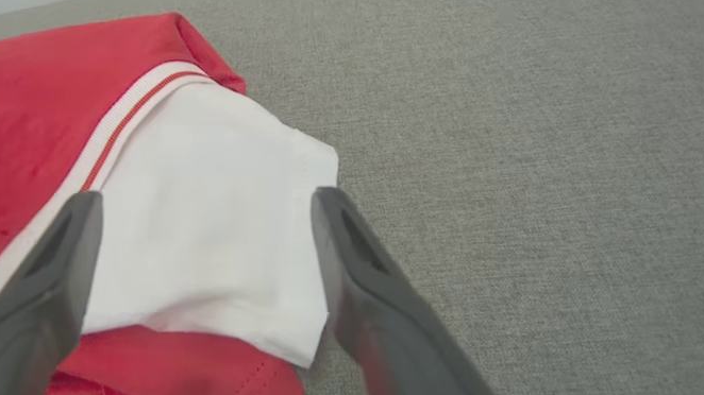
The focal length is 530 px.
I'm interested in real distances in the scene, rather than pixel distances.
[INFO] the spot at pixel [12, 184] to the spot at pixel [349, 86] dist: 169 mm
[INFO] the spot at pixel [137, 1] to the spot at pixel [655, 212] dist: 365 mm
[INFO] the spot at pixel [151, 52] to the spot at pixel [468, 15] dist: 184 mm
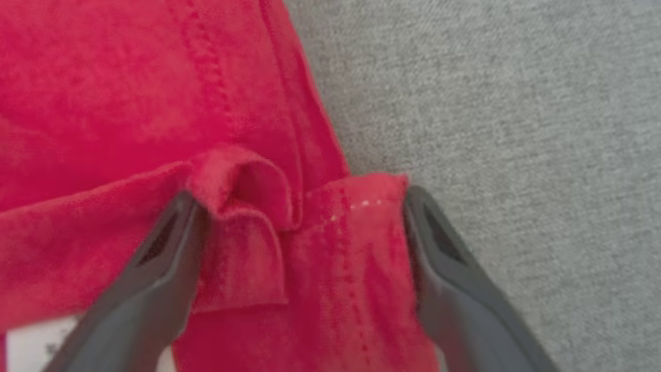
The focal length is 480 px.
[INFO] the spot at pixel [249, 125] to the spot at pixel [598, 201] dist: 77 mm
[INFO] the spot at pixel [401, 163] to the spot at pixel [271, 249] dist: 33 mm
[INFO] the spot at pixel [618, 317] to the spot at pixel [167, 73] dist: 109 mm
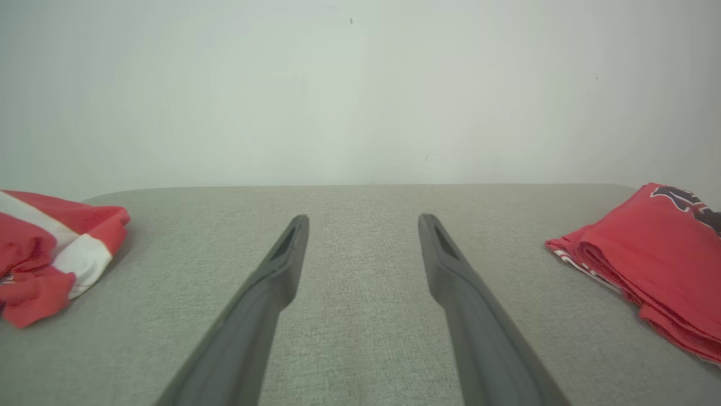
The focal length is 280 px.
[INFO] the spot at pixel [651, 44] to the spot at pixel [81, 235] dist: 1067 mm
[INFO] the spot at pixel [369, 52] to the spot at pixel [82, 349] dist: 556 mm
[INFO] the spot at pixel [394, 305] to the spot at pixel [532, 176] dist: 652 mm
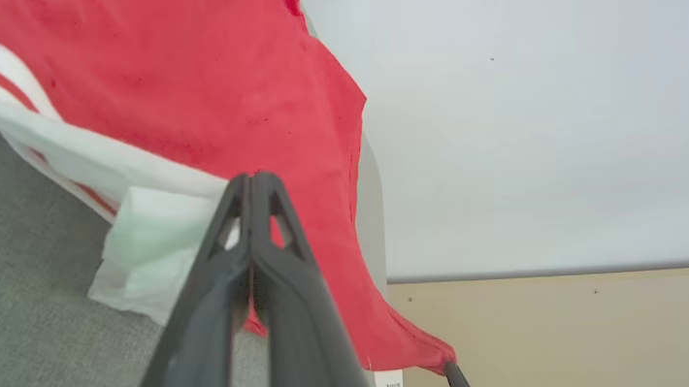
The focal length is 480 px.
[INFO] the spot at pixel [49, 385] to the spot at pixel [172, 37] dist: 179 mm
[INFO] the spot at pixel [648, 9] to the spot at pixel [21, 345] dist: 829 mm
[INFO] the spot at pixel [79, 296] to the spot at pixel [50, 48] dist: 111 mm
